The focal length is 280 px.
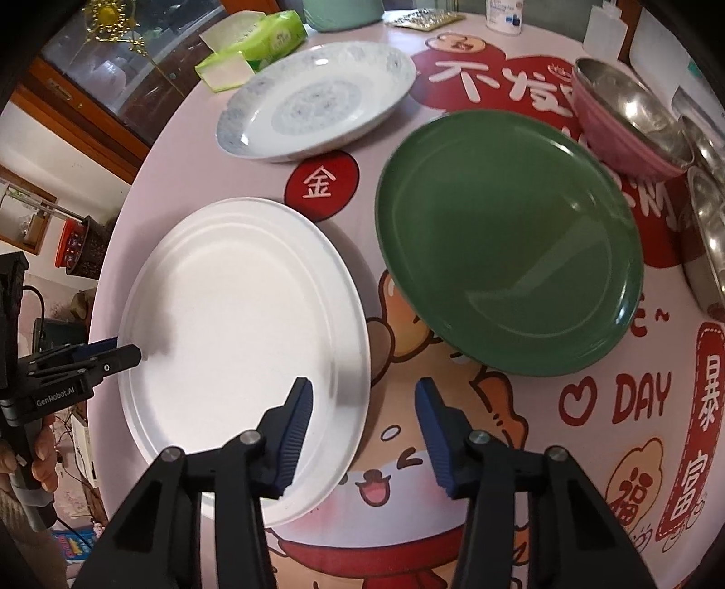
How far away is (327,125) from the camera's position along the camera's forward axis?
0.18 metres

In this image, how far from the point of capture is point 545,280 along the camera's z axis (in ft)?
0.44

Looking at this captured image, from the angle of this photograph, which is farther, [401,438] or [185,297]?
[185,297]

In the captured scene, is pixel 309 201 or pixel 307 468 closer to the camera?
pixel 307 468

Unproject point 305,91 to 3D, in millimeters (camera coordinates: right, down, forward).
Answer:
(-56, -211, 198)

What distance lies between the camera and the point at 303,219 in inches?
6.14

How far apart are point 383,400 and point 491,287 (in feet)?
0.28

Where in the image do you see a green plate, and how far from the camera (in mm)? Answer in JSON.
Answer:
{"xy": [508, 240], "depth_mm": 142}

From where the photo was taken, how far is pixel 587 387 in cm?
11.9

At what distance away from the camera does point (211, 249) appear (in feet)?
0.61

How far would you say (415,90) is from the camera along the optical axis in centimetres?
18.2

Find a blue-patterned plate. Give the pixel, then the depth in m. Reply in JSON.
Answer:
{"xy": [317, 100], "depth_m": 0.192}

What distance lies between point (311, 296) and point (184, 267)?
0.407ft

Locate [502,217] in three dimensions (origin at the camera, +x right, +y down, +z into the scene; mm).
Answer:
(83, -57, 145)

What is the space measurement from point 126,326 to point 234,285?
5.47 inches

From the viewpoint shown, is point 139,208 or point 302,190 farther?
point 139,208

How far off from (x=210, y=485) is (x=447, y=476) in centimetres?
7.3

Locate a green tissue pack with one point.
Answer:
(254, 50)

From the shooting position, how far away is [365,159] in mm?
174

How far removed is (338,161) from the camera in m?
0.18
